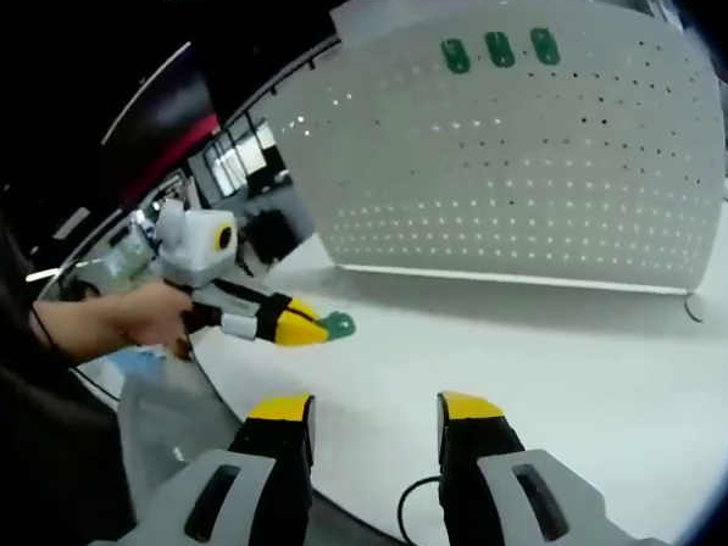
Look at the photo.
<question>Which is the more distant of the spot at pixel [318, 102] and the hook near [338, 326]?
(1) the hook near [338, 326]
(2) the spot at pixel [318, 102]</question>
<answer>(2) the spot at pixel [318, 102]</answer>
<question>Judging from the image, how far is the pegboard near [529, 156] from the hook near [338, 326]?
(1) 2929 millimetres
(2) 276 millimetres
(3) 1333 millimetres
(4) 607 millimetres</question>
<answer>(2) 276 millimetres</answer>
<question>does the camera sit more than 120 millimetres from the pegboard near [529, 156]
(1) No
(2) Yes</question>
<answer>(2) Yes</answer>
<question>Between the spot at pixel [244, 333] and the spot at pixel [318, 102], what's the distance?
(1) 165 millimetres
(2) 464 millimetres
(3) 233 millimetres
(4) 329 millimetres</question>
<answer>(4) 329 millimetres</answer>
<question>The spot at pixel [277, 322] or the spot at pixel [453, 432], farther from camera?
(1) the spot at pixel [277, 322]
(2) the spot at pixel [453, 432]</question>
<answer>(1) the spot at pixel [277, 322]</answer>
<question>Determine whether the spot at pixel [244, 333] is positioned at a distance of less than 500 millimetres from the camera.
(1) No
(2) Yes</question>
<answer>(2) Yes</answer>
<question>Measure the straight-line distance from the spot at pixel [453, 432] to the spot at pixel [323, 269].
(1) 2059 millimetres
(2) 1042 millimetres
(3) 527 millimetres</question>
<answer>(3) 527 millimetres</answer>
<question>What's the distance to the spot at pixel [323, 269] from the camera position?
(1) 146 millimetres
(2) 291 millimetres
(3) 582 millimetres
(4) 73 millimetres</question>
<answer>(3) 582 millimetres</answer>
